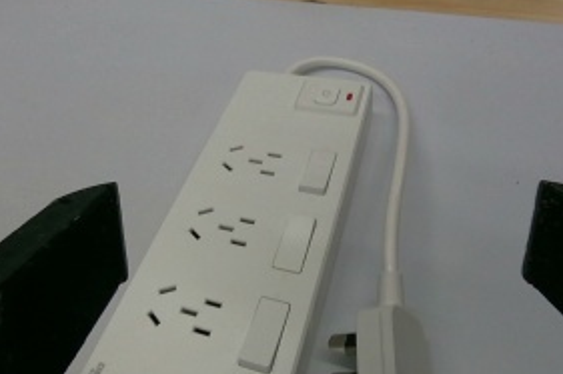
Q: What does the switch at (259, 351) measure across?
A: ~0.013 m
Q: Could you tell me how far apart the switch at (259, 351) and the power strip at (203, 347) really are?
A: ~0.024 m
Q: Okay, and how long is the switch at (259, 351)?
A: ~0.028 m
